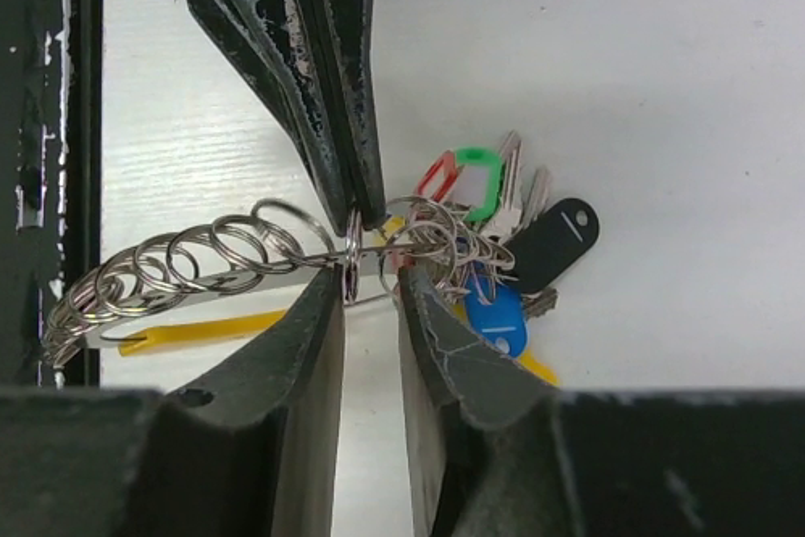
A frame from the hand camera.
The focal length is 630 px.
1. With the gripper opened to 0.04 m, will the black tag at (549, 245) fit between the fingers? True or false?
true
2. From the camera, how far is the blue tag at (499, 321)?
About 0.226 m from the camera.
3. Q: distance between the blue tag at (499, 321) and the black tag at (549, 245)?
0.037 m
